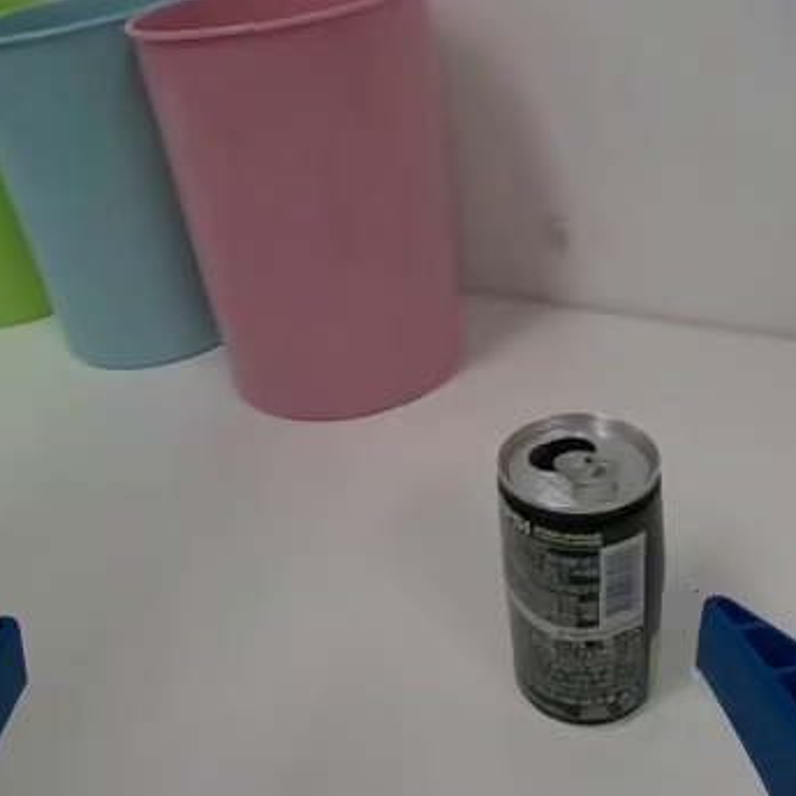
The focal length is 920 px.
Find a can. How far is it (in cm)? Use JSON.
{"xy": [584, 568], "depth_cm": 28.6}
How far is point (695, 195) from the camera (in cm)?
51.7
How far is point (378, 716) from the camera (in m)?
0.344
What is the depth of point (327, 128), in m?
0.437
